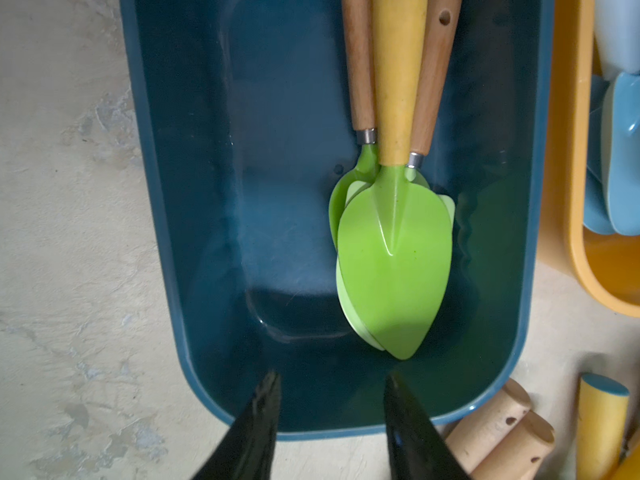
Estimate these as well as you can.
the dark blue bin at [172, 207] lateral position vs fingertips - left 7.0 cm
depth reading for the dark blue bin at [172, 207] - 11.4 cm
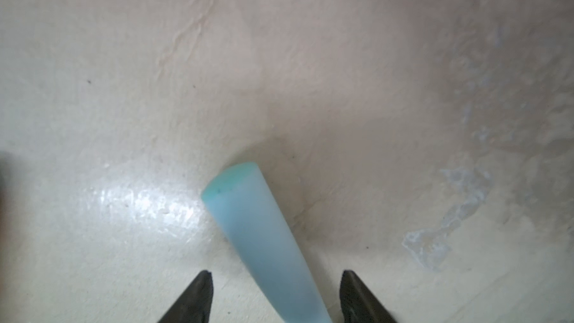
the pale blue shovel at [255, 229] lateral position vs fingertips - left 0.9 cm
depth reading for the pale blue shovel at [255, 229] - 8.6 cm
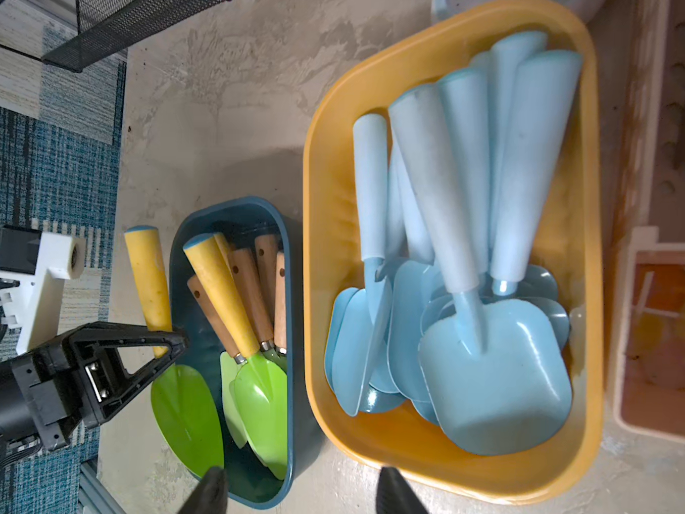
the yellow plastic bin at [311, 236] lateral position vs fingertips - right 0.6 cm
depth reading for the yellow plastic bin at [311, 236] - 25.1 cm
